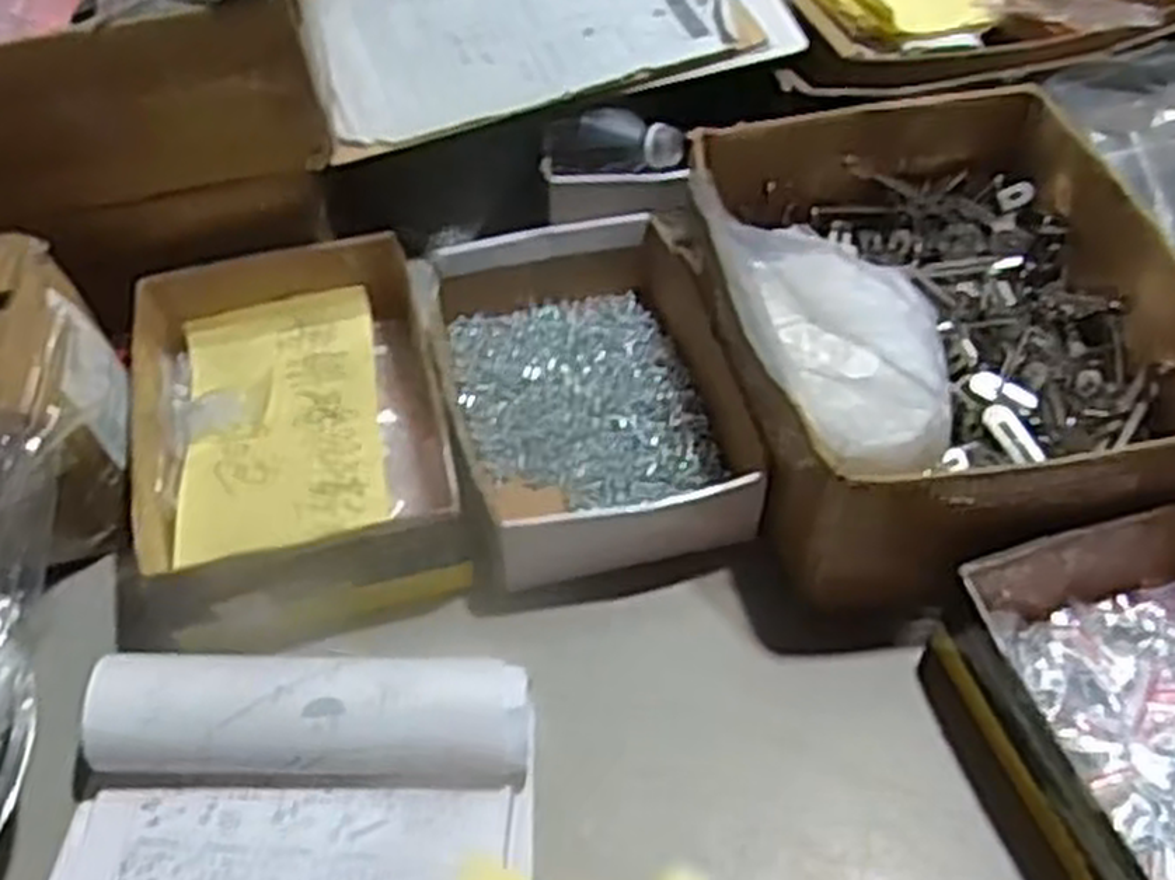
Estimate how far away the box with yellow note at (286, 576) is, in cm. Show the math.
Edge pixels: (286, 247), (284, 646)
True size ≈ 24.2 cm
Size in pixels = sqrt((286 - 284)^2 + (646 - 247)^2) = 399 px
Focal length ≈ 1120 px
Depth = focal length * true size / size in pixels = 1120 * 24.2 / 399 = 67.9 cm
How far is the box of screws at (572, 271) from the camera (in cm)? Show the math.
Edge pixels: (560, 225), (637, 566)
True size ≈ 22.3 cm
Size in pixels = sqrt((637 - 560)^2 + (566 - 225)^2) = 350 px
Depth = focal length * true size / size in pixels = 1120 * 22.3 / 350 = 71.4 cm
